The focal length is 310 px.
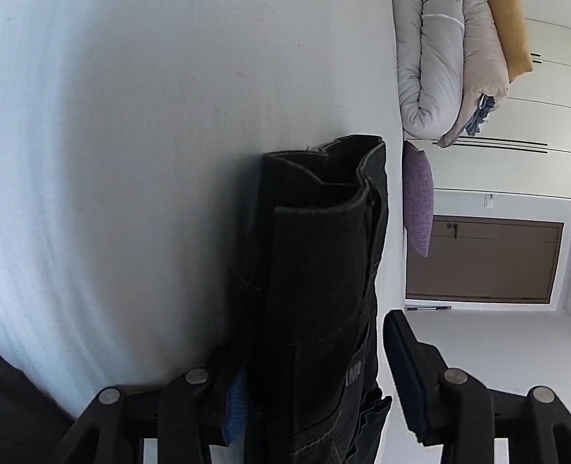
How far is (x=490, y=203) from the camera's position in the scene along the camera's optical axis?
2.635 metres

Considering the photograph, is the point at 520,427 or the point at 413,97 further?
the point at 413,97

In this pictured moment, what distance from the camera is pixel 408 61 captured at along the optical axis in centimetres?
92.6

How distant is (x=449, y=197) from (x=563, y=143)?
1.276 m

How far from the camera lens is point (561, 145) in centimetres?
184.4

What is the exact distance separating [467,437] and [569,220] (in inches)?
144.78

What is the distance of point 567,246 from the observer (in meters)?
2.361

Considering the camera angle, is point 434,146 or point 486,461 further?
point 434,146

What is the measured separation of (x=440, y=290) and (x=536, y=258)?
1.144 meters

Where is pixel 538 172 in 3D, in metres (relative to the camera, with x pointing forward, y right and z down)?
(1.994, 2.104, -0.525)

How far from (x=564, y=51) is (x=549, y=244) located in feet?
6.576

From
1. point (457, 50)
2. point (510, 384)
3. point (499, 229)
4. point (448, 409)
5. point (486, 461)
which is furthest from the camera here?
point (499, 229)

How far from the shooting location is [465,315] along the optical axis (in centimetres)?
299.4

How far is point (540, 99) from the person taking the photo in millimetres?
1846

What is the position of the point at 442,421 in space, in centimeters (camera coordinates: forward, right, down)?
(5.6, 3.5, 4.4)

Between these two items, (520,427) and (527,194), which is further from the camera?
(527,194)

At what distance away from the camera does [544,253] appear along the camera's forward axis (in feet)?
8.175

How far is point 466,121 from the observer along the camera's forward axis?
3.424 ft

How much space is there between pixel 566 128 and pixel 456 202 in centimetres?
135.6

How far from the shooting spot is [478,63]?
833 millimetres

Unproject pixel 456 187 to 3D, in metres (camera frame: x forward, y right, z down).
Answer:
(2.321, 1.403, -0.375)

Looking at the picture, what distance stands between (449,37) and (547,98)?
6.417 feet

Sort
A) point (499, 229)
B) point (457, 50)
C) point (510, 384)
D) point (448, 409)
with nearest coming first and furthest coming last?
1. point (448, 409)
2. point (457, 50)
3. point (510, 384)
4. point (499, 229)
